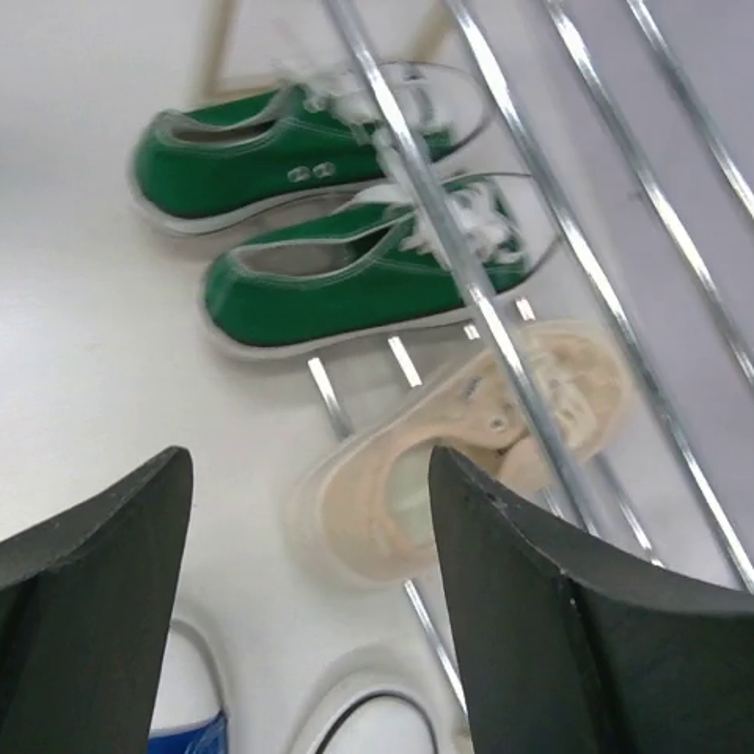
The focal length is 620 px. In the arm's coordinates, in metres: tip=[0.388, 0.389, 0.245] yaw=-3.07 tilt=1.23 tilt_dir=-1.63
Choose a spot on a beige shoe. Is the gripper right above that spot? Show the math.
Beige shoe: at (358, 517)
Spot straight below the gripper: (175, 538)
Gap right in the image ~ 0.068 m
Gap up in the image ~ 0.004 m
Image right, in the arm's axes = (cos(yaw), sin(yaw)) = (cos(-3.07), sin(-3.07)) = (-0.997, -0.072)
Image up, in the arm's axes = (-sin(yaw), cos(yaw)) = (0.072, -0.997)
Move = gap right * image right + gap up * image up = 0.068 * (-0.997, -0.072) + 0.004 * (0.072, -0.997) = (-0.068, -0.009) m
Goal = tip + move = (0.388, 0.389) + (-0.068, -0.009) = (0.320, 0.380) m
Distance to move = sqrt((-0.068)**2 + (-0.009)**2) = 0.069 m
Lined up (within 0.02 m)? 0.069 >= 0.02, so no
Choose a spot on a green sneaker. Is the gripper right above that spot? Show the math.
Green sneaker: at (215, 165)
Spot straight below the gripper: (175, 538)
Gap right in the image ~ -0.007 m (measured parallel to the ground, though from here the point appears right of the landing spot)
Gap up in the image ~ 0.179 m
Image right, in the arm's axes = (cos(yaw), sin(yaw)) = (cos(-3.07), sin(-3.07)) = (-0.997, -0.072)
Image up, in the arm's axes = (-sin(yaw), cos(yaw)) = (0.072, -0.997)
Move = gap right * image right + gap up * image up = -0.007 * (-0.997, -0.072) + 0.179 * (0.072, -0.997) = (0.020, -0.178) m
Goal = tip + move = (0.388, 0.389) + (0.020, -0.178) = (0.408, 0.211) m
Distance to move = sqrt(0.020**2 + (-0.178)**2) = 0.179 m
Lined up (within 0.02 m)? 0.179 >= 0.02, so no
